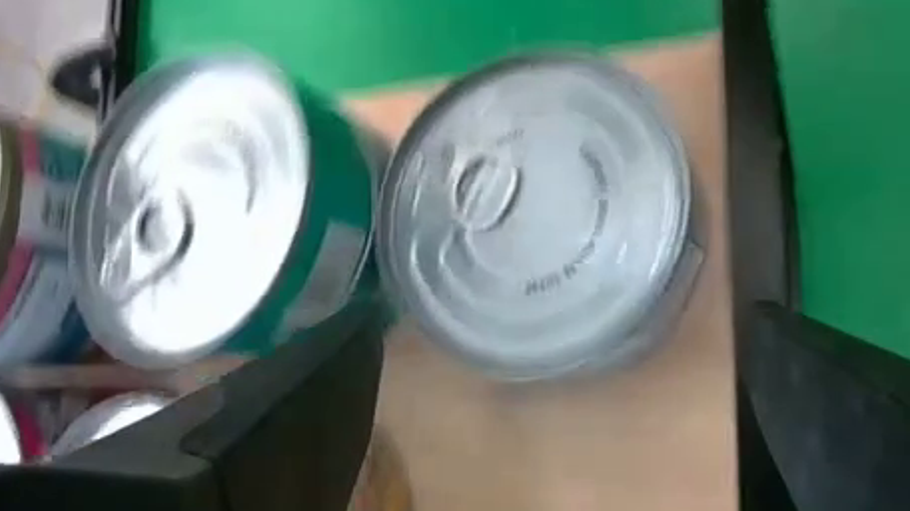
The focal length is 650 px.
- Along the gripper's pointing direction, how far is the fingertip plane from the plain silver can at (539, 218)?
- ~0.050 metres
